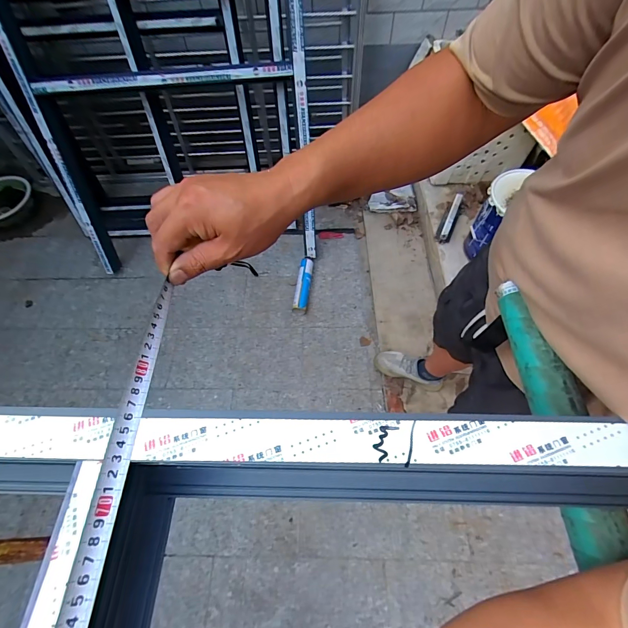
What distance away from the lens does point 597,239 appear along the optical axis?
269 millimetres

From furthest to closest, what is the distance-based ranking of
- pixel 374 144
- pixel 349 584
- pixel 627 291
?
pixel 349 584
pixel 374 144
pixel 627 291

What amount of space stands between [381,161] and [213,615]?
1.415 metres

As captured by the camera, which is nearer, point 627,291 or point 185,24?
point 627,291

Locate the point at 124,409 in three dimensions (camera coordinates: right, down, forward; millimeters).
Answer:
(-148, 74, 259)

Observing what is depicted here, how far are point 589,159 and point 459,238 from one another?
146.5cm

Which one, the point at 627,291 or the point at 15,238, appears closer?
the point at 627,291

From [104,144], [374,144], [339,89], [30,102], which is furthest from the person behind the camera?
[104,144]

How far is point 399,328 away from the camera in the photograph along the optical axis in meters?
1.521

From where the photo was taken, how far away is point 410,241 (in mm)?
1782

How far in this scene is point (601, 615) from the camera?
0.225 meters

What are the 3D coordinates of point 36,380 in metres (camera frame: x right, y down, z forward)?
(-1.269, 0.303, 1.529)

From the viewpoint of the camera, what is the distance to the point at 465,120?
1.112 feet

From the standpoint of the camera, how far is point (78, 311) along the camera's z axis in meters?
1.700

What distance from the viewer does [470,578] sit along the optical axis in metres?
1.115

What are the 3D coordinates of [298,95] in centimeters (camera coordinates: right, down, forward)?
(-6.3, -90.8, 138.7)

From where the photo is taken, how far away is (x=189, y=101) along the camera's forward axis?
6.254ft

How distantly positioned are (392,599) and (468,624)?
1.115 m

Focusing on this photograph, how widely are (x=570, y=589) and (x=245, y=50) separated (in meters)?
2.236

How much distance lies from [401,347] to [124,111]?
6.694 feet

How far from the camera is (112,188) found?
83.93 inches

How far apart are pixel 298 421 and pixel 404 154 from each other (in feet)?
0.922

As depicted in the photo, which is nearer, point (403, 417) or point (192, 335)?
point (403, 417)
